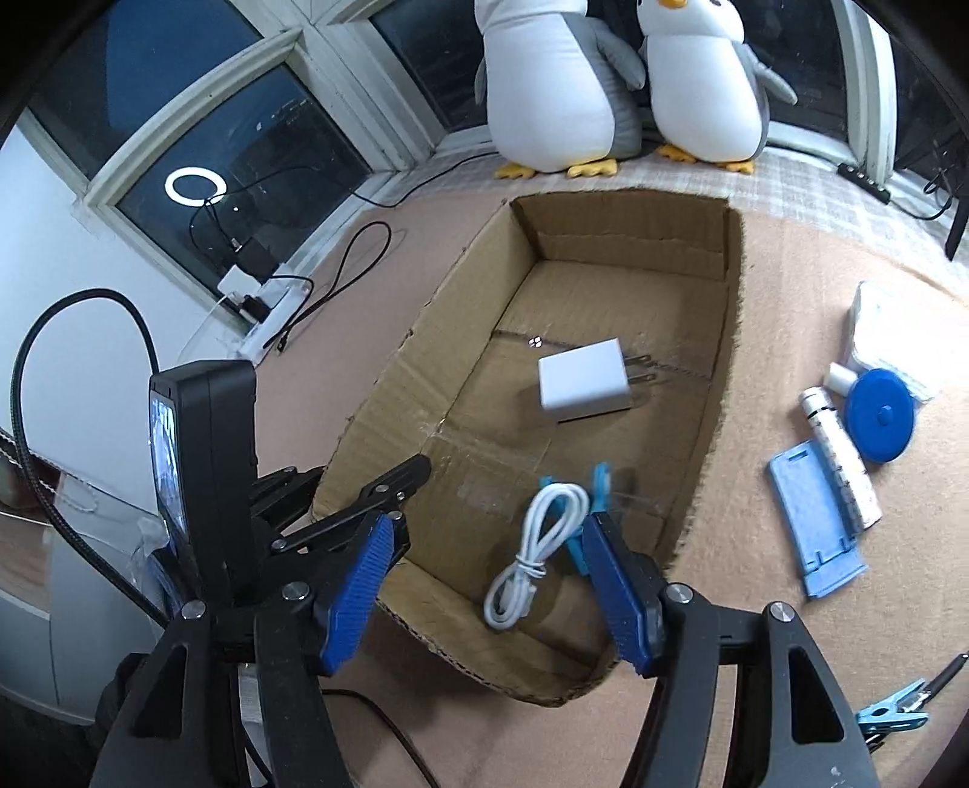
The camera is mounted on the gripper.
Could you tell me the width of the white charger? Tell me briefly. Just about 4.8 centimetres.
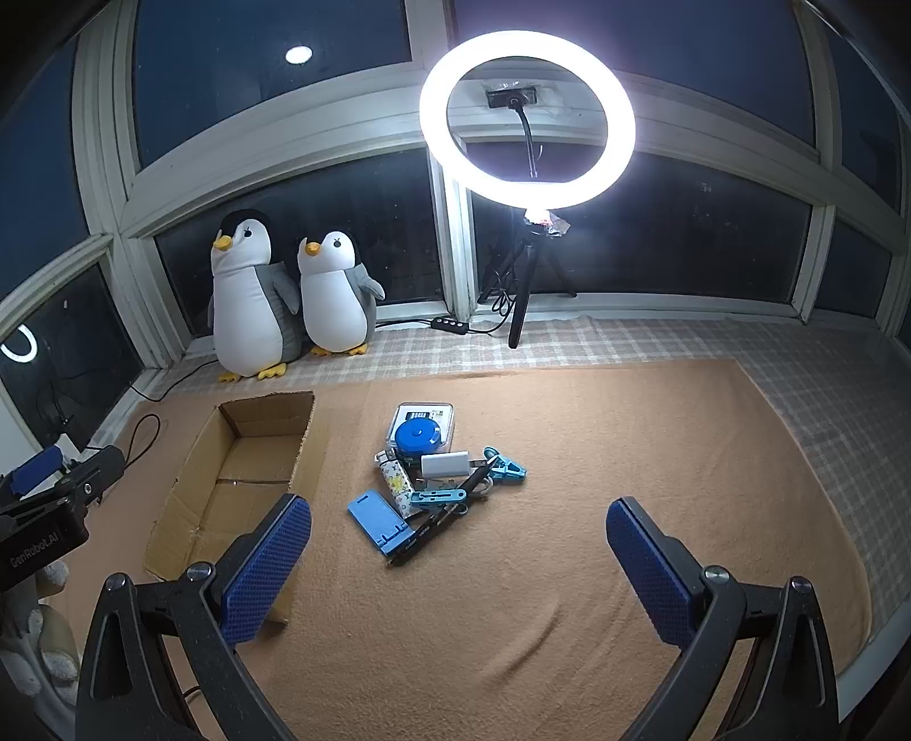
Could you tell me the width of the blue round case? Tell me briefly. Just about 5.1 centimetres.
